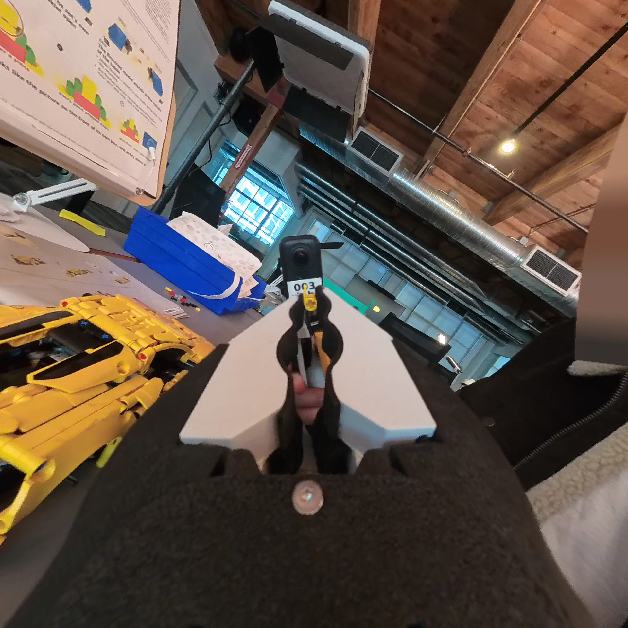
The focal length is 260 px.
real distance pixel (616, 100) to pixel (414, 25) (meters): 1.811
real distance pixel (14, 362) to pixel (231, 395) (meters): 0.165
real distance pixel (84, 462) to pixel (504, 79) (meters): 3.701
farther-by pixel (616, 100) vs pixel (430, 442) (meters): 2.023
closest to lens, pixel (14, 362) or pixel (504, 79): pixel (14, 362)
viewer distance to pixel (84, 462) (meters): 0.165
